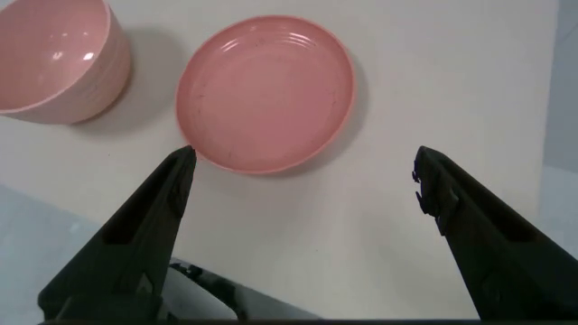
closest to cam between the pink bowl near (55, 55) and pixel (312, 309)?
pixel (312, 309)

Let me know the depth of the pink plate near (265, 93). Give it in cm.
approx. 29.0cm

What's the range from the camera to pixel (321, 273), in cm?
approx. 22.2cm

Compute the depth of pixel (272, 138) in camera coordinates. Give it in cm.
approx. 27.0cm

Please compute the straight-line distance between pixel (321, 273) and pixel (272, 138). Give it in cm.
approx. 12.3cm

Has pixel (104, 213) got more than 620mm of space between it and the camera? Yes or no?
no

